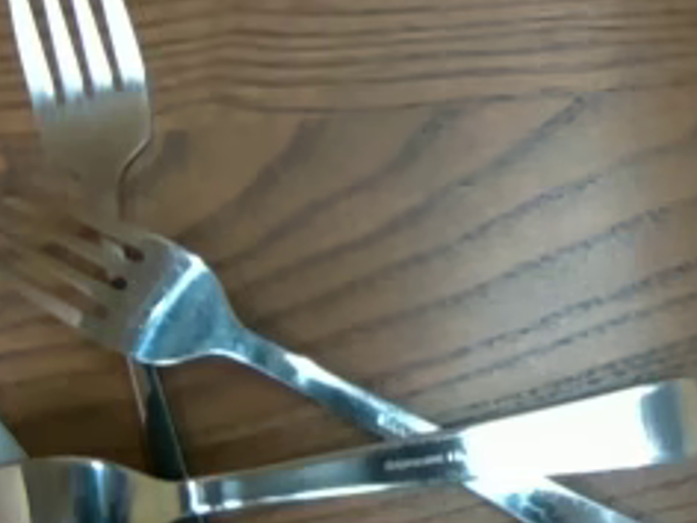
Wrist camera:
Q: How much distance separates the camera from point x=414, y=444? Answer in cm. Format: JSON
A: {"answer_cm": 21.8}
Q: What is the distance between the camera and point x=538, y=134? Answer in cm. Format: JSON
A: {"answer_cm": 22.5}
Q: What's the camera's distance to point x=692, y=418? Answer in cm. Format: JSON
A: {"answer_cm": 21.5}
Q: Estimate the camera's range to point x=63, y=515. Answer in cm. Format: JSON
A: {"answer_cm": 20.6}
